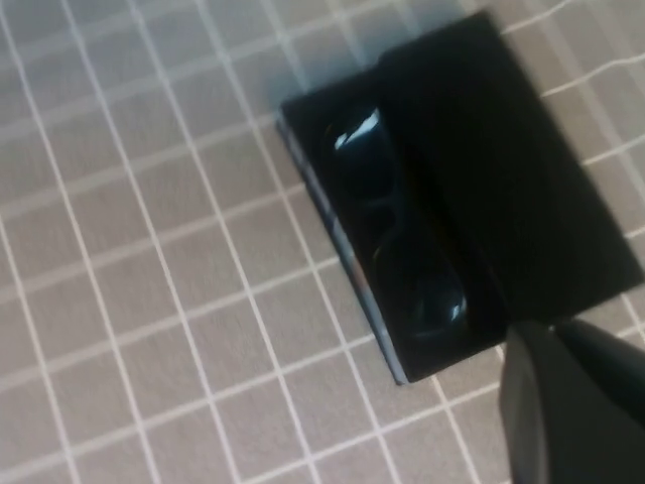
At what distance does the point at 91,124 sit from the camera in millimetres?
359

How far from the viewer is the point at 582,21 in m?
0.382

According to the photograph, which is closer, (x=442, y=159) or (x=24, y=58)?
(x=442, y=159)

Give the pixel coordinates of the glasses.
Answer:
[399,231]

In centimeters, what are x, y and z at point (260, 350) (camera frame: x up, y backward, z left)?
(-5.6, -33.6, 3.0)

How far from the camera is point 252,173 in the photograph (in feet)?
1.168

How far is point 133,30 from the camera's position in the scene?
372 millimetres

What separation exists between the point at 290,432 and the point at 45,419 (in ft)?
0.429

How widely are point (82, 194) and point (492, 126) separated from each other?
0.760 feet

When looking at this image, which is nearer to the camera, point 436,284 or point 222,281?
point 436,284

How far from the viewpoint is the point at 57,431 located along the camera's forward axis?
0.326 m

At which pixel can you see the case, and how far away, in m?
[504, 150], 0.317 m

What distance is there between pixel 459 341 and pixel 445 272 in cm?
3.5

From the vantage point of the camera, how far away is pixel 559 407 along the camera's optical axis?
3.26 inches

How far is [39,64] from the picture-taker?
0.366 meters

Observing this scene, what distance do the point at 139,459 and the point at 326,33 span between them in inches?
10.62

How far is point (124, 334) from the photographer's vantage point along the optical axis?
33.8 centimetres

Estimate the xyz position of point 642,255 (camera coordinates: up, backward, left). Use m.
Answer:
(-0.004, -0.349, -0.187)
